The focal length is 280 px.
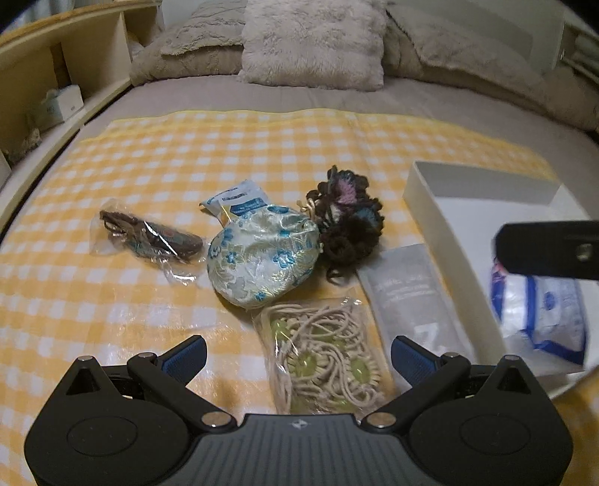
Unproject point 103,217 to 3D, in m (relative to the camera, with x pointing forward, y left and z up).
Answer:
(0.226, 0.195, 0.056)

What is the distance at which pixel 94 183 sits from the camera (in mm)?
303

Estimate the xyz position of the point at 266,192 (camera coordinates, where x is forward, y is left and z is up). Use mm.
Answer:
(315, 37, 93)

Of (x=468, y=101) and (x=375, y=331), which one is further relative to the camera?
(x=468, y=101)

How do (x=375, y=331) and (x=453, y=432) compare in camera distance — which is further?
(x=375, y=331)

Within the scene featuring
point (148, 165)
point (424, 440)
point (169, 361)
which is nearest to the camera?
point (424, 440)

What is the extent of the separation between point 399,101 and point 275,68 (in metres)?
0.294

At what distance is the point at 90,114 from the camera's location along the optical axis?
0.440m

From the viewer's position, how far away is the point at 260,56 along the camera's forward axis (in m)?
0.516

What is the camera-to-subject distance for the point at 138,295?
8.34 inches

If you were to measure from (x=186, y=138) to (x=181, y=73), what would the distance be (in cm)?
43.8

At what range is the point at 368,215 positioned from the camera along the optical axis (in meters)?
0.225

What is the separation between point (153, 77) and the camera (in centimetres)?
58.2

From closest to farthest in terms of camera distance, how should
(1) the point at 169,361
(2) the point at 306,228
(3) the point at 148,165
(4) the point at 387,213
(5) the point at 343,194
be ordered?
(1) the point at 169,361 < (2) the point at 306,228 < (5) the point at 343,194 < (4) the point at 387,213 < (3) the point at 148,165

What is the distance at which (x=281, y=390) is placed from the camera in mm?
158

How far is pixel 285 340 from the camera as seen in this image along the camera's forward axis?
17.5 cm

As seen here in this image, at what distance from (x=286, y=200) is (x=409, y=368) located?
0.237 metres

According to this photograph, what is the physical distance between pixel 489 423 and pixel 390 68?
0.894 m

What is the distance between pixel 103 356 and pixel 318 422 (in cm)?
19.8

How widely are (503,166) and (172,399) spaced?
0.572 metres

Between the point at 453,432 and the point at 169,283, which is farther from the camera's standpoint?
the point at 169,283

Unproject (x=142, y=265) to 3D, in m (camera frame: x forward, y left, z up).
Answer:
(0.231, 0.145, 0.006)

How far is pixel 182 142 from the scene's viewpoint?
1.224 feet
